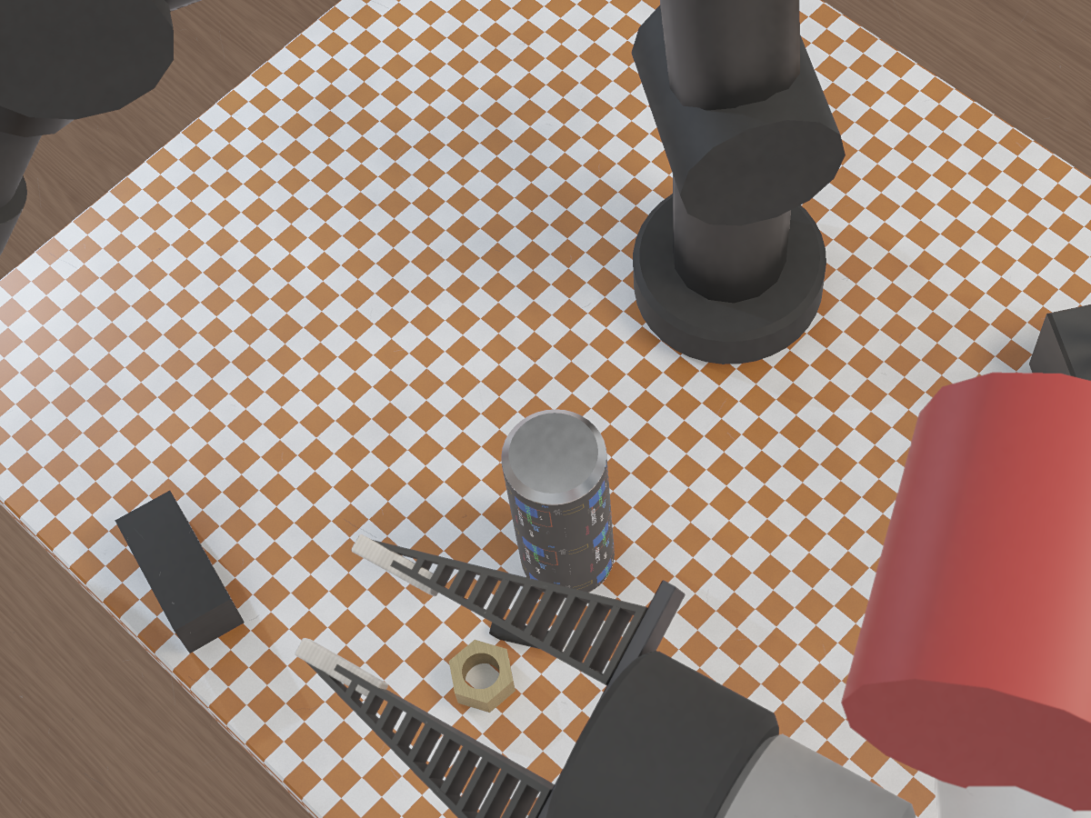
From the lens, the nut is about 997 millimetres away.
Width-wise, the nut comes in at 31 millimetres.
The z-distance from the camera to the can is 905 millimetres.
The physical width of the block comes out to 35 millimetres.
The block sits 1005 millimetres from the camera.
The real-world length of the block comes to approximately 86 millimetres.
